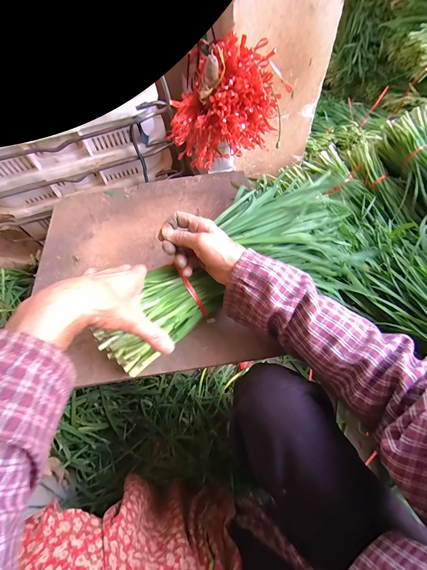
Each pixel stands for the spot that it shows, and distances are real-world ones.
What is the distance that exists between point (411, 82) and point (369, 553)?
1.556 metres

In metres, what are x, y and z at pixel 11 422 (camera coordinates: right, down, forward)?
(-0.116, 0.079, 0.142)

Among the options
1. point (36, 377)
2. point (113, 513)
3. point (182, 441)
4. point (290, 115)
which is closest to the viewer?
point (36, 377)

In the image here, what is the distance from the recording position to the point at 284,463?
0.254 m

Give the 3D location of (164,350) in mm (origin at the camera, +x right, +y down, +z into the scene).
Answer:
(-53, 70, 266)

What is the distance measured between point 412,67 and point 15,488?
166.9 cm

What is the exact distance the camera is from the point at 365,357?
0.242 m

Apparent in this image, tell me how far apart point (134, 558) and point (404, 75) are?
5.680 feet

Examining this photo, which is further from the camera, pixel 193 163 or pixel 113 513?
pixel 193 163

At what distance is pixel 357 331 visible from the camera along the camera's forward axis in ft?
0.853

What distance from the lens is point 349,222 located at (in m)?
0.639

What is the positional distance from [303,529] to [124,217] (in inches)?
22.51

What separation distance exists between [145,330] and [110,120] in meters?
0.488

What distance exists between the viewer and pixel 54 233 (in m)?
0.513

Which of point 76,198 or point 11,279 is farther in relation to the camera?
point 11,279

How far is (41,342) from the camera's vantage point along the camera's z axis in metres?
0.165

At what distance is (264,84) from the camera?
1.688 ft

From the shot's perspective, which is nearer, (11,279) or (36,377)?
(36,377)

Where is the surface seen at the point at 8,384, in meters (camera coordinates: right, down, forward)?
(-0.122, 0.059, 0.147)

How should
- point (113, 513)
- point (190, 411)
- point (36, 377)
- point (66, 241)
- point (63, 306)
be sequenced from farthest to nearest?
point (190, 411), point (66, 241), point (113, 513), point (63, 306), point (36, 377)

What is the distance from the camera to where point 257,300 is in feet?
0.933

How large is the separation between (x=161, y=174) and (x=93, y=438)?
64.4 cm

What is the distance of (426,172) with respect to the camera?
0.615 meters
